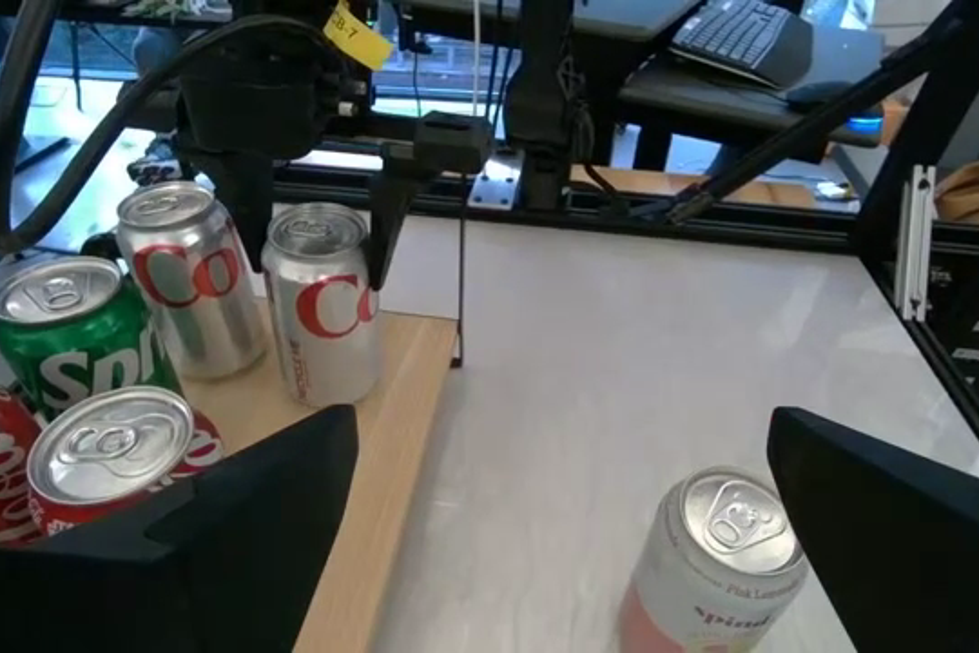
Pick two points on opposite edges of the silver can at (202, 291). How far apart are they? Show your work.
Actual span: about 12.6 cm
Endpoints: (152, 185), (239, 369)
Span in pixels = sqrt((239 - 152)^2 + (369 - 185)^2) = 204 px
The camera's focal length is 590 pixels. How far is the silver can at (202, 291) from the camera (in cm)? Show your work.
Distance = focal length * actual span / span in pixels = 590 * 12.6 / 204 = 36.4 cm
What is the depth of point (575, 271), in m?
0.59
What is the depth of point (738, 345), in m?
0.52
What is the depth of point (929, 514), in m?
0.07
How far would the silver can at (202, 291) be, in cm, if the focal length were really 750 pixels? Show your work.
Distance = focal length * actual span / span in pixels = 750 * 12.6 / 204 = 46.3 cm
